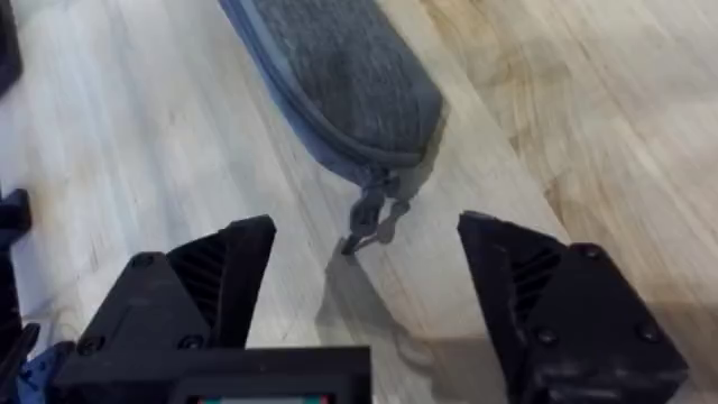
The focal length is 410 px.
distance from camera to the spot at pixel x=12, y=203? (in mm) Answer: around 406 mm
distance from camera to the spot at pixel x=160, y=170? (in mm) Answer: around 339 mm
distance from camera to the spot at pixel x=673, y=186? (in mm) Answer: around 194 mm
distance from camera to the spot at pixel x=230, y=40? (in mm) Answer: around 326 mm
